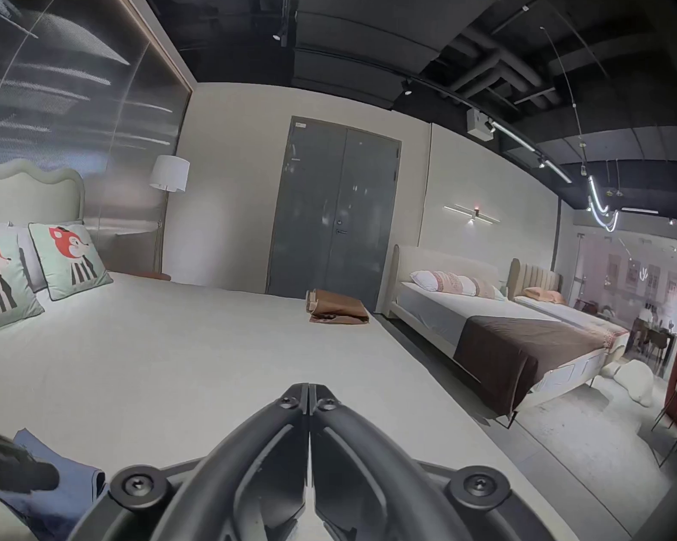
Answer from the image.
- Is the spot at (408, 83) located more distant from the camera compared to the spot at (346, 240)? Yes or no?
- No
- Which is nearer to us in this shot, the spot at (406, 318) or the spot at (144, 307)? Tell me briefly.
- The spot at (144, 307) is nearer.
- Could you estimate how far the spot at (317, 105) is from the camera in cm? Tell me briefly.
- It's roughly 264 cm from the lens.
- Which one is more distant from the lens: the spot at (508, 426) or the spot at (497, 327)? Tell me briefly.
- That would be the spot at (497, 327).
